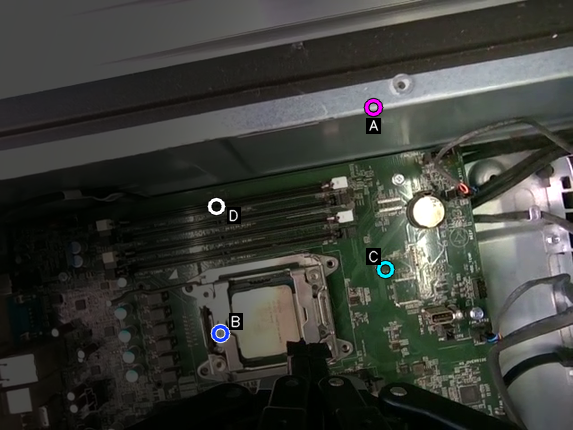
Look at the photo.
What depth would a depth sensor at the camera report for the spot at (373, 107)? Approximately 0.083 m
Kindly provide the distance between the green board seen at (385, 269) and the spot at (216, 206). Approximately 0.117 m
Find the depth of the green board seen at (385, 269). Approximately 0.230 m
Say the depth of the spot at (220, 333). Approximately 0.224 m
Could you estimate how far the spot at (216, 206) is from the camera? Approximately 0.231 m
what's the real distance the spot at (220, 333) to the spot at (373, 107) Approximately 0.184 m
